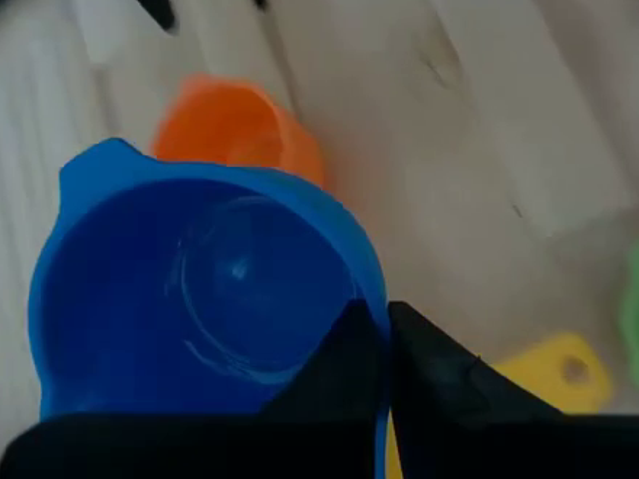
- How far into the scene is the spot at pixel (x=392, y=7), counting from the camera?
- 248 mm
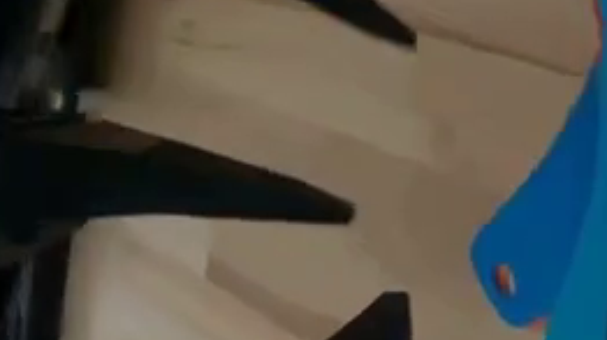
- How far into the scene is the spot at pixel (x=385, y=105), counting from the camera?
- 284 mm
